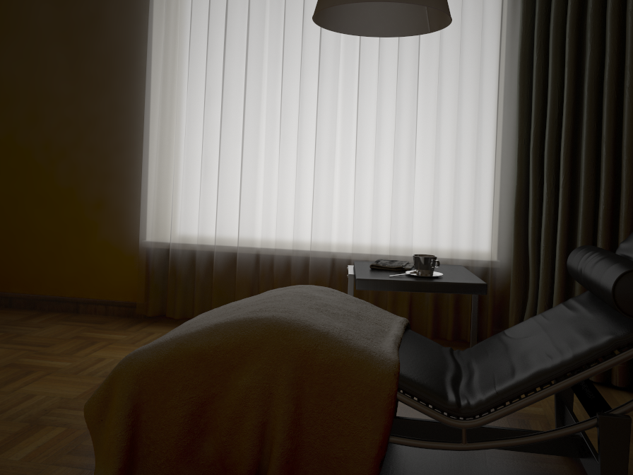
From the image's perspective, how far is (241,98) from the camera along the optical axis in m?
3.58

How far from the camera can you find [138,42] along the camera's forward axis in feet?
12.3

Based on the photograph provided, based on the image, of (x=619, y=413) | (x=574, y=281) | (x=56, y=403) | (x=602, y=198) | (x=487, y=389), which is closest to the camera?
(x=619, y=413)

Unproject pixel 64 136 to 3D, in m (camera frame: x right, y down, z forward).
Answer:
(-1.57, -0.63, 3.89)

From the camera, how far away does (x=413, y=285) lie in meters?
2.38

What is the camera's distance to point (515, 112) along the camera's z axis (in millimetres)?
3281

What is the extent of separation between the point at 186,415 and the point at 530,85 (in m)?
2.38

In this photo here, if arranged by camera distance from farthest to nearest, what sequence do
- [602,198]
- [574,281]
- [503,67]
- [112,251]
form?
[112,251]
[503,67]
[574,281]
[602,198]

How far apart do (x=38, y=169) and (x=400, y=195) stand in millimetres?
2282

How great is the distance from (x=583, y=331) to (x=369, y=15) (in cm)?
127

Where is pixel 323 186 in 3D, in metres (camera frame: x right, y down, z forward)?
(0.04, -0.29, 3.50)

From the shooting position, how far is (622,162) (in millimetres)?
2735

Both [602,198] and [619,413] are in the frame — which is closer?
[619,413]

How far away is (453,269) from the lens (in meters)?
2.72

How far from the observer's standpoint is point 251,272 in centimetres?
364

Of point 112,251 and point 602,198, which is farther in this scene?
point 112,251

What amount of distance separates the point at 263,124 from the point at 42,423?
1967 mm

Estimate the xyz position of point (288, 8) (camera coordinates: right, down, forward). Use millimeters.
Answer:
(-159, -1296, 3459)

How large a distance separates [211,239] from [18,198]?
1.33 meters

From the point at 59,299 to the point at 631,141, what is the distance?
3355 millimetres

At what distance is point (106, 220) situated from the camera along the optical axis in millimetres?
3881

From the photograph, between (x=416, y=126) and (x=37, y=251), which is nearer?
(x=416, y=126)

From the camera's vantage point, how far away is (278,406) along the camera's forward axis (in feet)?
5.52
